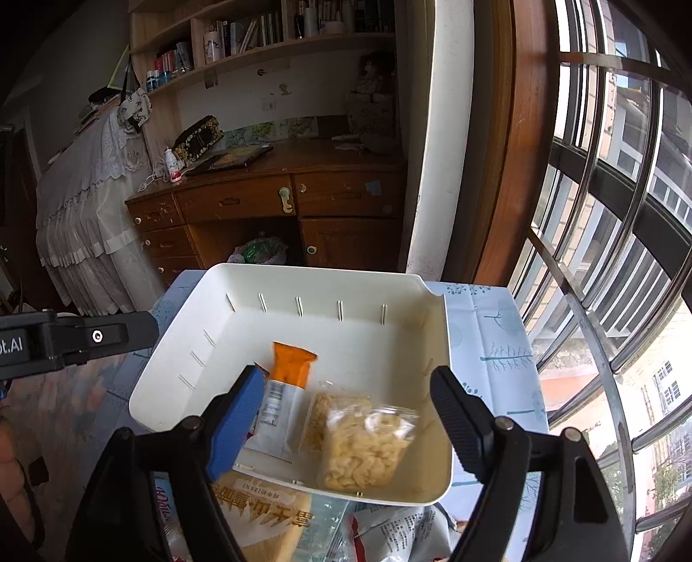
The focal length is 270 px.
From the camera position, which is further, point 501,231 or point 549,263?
point 501,231

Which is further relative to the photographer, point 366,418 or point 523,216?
point 523,216

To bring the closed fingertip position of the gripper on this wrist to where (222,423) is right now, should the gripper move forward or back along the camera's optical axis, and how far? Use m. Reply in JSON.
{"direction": "back", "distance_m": 0.057}

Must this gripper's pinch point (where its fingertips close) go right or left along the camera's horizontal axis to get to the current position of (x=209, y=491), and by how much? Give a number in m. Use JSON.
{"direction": "left", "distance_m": 0.035}

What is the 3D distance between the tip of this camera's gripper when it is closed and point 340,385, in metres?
0.18

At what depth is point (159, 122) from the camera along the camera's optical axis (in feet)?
2.79

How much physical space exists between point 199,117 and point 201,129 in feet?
0.57

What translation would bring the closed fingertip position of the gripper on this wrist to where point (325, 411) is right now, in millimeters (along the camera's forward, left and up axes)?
(120, 23, -78)

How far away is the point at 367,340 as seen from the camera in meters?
0.35

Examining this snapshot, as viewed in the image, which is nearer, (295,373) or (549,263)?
(295,373)

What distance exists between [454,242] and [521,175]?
0.29m

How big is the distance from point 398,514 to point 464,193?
24.16 inches

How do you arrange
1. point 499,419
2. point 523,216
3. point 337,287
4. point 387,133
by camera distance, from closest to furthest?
point 499,419
point 337,287
point 523,216
point 387,133

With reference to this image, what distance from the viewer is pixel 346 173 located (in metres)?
0.71

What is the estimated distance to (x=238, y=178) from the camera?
0.74m

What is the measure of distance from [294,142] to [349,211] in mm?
534

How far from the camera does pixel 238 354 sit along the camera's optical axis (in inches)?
13.22

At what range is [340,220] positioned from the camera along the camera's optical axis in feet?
2.71

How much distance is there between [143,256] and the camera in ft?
3.47

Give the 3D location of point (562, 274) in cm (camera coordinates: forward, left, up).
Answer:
(33.4, -36.2, 3.9)

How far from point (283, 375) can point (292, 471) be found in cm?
10.5

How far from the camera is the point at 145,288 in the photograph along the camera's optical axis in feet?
3.63

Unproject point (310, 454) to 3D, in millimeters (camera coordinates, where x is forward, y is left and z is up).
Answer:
(234, 37, -159)

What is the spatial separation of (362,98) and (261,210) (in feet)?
2.08

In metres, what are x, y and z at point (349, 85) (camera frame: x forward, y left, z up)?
(0.888, -0.010, 0.933)

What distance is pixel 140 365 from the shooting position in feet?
1.05

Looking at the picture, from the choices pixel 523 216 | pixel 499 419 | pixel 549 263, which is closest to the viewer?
pixel 499 419
